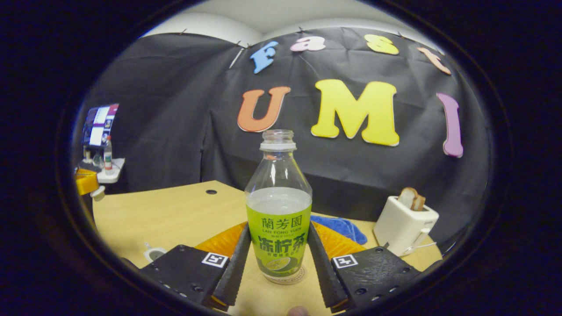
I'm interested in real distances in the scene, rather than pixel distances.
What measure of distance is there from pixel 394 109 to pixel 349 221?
0.51 meters

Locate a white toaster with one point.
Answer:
[404, 224]

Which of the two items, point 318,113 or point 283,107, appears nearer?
point 318,113

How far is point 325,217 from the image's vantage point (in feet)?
1.64

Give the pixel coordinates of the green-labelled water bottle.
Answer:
[279,219]

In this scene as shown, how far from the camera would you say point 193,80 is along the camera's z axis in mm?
751

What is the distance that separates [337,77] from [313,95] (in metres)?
0.16

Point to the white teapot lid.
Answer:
(98, 193)

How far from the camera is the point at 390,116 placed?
0.38m

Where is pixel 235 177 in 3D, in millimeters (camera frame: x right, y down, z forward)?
(-265, 106, 760)

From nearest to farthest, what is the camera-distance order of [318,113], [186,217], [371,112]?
1. [186,217]
2. [371,112]
3. [318,113]

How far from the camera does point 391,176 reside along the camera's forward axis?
377 millimetres

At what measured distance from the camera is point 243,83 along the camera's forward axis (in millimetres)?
815

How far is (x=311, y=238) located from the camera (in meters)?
0.11

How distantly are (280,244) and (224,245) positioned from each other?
0.157ft

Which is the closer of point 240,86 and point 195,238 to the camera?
point 195,238

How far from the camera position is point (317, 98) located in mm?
538

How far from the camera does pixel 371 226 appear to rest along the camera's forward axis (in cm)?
40.7

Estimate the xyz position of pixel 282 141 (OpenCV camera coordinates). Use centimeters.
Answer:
(0.1, -1.8, 11.5)

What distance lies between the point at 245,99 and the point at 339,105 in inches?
22.17
